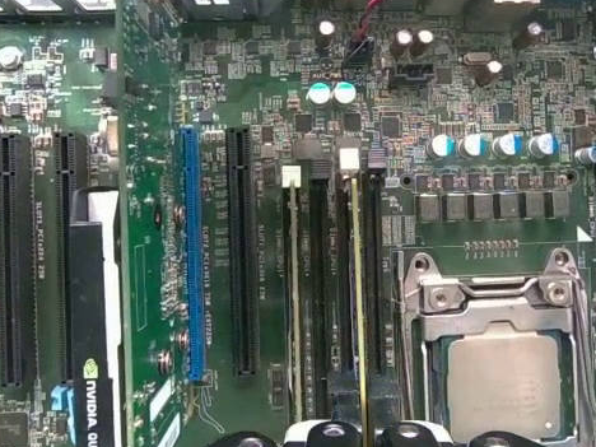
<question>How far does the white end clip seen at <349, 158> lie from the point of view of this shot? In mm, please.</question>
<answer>173 mm.</answer>
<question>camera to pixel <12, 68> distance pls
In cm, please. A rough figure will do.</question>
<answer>Its depth is about 19 cm.</answer>
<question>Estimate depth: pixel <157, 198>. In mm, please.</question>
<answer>It's 144 mm away.</answer>
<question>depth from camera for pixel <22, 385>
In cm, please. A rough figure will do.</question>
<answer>Somewhere near 19 cm.</answer>
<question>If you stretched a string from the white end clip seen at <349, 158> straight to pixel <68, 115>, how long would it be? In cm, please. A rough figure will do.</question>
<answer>Somewhere around 11 cm.</answer>
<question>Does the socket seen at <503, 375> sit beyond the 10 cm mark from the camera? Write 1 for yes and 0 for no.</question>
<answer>1</answer>
